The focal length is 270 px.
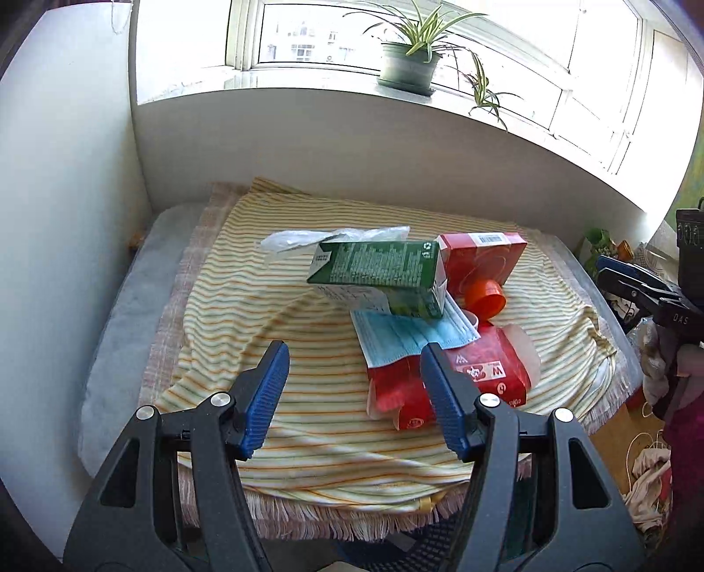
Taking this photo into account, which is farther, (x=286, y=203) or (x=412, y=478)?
(x=286, y=203)

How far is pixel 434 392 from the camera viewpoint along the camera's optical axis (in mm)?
90

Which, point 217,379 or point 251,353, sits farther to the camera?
point 251,353

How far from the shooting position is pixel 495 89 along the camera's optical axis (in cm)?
93.4

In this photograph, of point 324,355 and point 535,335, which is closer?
point 324,355

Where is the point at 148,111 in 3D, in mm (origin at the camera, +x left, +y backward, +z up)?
(325, -276, 264)

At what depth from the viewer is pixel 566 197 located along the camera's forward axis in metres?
0.48

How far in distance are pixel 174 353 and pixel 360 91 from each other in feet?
1.37

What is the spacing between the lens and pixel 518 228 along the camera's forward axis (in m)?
0.47

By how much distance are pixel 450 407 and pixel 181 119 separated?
18.63 inches

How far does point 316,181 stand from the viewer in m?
0.42

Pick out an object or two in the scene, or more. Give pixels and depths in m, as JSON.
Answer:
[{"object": "striped cloth", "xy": [307, 334], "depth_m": 0.247}, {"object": "blue face mask", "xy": [408, 334], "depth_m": 0.210}, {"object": "crumpled red packet", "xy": [480, 374], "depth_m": 0.204}, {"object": "green carton", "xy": [379, 273], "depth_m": 0.194}, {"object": "orange cap", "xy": [486, 297], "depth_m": 0.259}, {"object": "red box", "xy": [482, 260], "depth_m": 0.271}]

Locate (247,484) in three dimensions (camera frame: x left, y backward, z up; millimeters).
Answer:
(78, -148, -154)

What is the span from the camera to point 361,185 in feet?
1.42

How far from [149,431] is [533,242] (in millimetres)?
577

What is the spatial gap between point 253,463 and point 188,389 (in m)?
0.08

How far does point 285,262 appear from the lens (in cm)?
31.0

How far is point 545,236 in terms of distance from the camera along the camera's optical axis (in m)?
0.49
